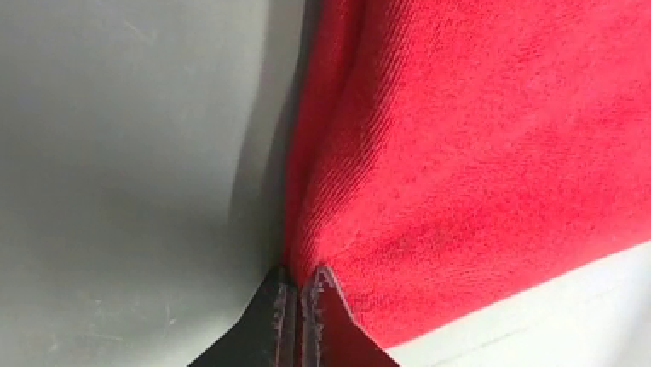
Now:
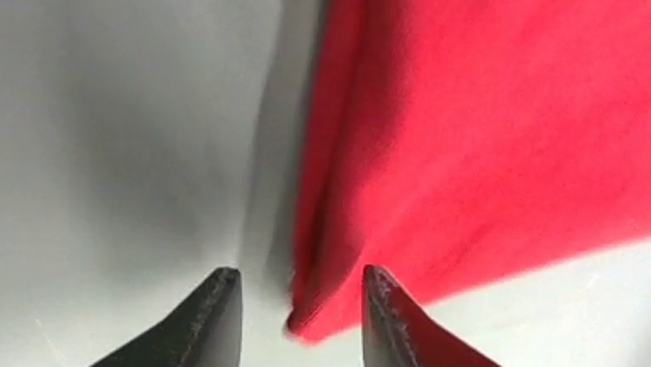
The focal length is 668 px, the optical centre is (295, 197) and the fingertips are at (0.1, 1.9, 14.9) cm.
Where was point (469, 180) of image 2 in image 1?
[458, 201]
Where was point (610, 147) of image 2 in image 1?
[599, 161]
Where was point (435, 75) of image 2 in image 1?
[423, 96]
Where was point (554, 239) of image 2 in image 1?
[549, 255]
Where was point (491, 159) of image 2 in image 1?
[480, 180]
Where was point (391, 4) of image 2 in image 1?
[382, 20]
